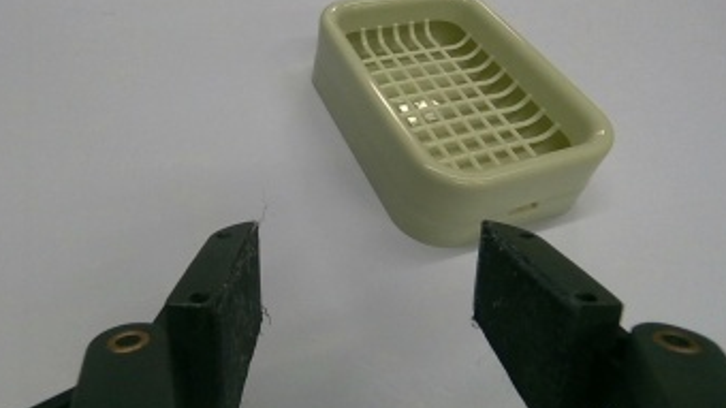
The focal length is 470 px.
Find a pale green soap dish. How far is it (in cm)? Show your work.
Pixel: (479, 137)
Endpoints: (328, 9), (550, 215)
Size in pixels = sqrt((550 - 328)^2 + (215 - 9)^2) = 303 px
Actual size: about 13.0 cm
Distance = focal length * actual size / size in pixels = 470 * 13.0 / 303 = 20.2 cm
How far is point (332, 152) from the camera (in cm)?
20.0
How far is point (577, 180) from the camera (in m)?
0.17
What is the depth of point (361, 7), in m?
0.21
